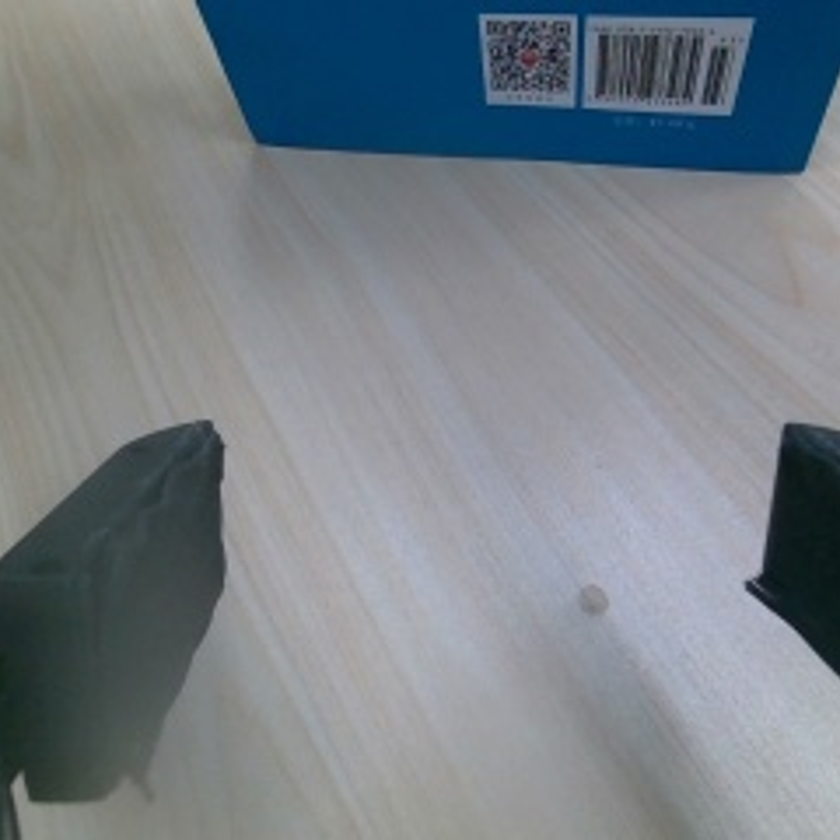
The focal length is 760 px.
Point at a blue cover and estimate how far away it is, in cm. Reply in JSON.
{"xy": [362, 75], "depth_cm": 21.9}
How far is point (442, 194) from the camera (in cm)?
23.1
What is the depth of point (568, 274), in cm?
20.8
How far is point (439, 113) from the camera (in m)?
0.225
